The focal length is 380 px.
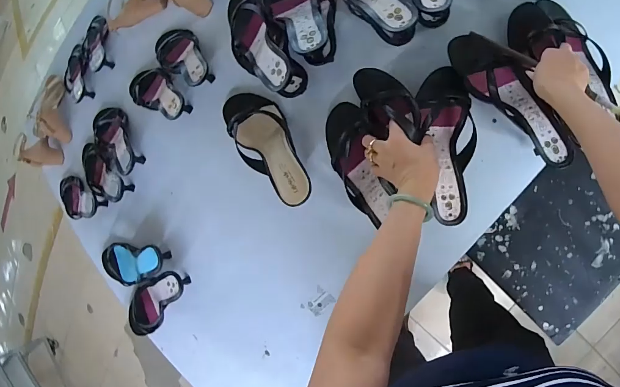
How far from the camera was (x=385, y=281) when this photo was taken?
38.7 centimetres

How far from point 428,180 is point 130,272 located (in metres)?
0.670

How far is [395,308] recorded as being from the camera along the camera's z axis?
0.379 metres

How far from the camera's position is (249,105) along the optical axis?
0.669 metres

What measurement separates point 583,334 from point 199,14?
1.590 m

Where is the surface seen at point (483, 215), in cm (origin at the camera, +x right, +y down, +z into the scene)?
(27.8, 3.4, 55.7)

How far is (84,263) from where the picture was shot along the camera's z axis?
1.962m

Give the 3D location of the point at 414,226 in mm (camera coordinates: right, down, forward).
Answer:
(120, 38, 418)

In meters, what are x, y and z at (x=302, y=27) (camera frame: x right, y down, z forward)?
(-0.025, -0.254, 0.541)

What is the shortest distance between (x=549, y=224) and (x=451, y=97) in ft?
0.978

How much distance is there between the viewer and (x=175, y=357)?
75.2 cm

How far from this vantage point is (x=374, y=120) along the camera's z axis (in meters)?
0.565

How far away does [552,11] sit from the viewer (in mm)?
501

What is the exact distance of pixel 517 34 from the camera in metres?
0.495

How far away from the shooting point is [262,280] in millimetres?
678
